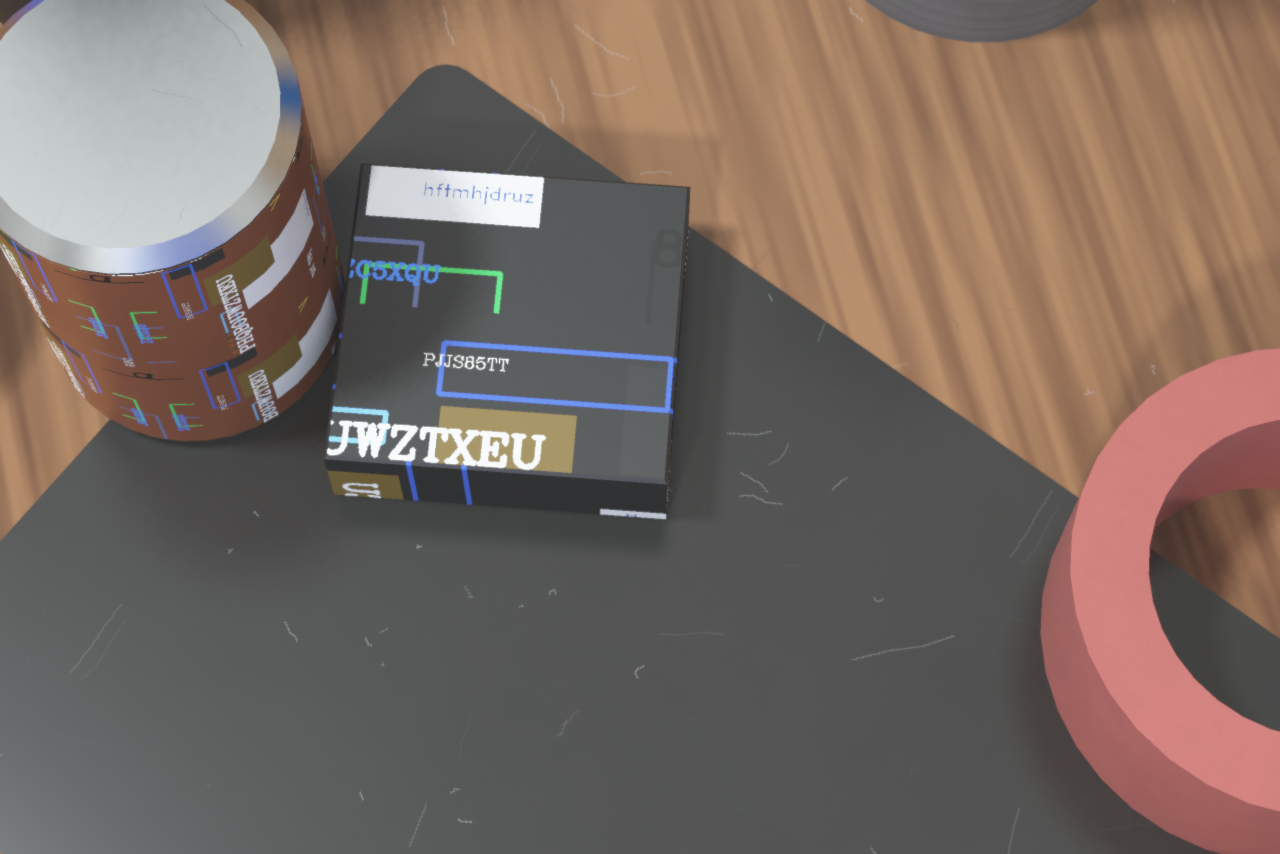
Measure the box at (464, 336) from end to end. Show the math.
Physical size ≈ 8.2 cm
Opposite edges: (340, 327), (678, 352)
Size in the image = sqrt((678 - 340)^2 + (352 - 327)^2) = 339 px
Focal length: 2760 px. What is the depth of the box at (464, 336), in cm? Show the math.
Distance from the camera = focal length * physical size / size in the image = 2760 * 8.2 / 339 = 66.8 cm
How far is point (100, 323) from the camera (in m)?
0.612
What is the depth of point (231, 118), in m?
0.593
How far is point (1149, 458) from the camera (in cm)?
63.2
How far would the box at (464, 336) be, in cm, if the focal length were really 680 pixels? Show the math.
Distance from the camera = focal length * physical size / size in the image = 680 * 8.2 / 339 = 16.4 cm
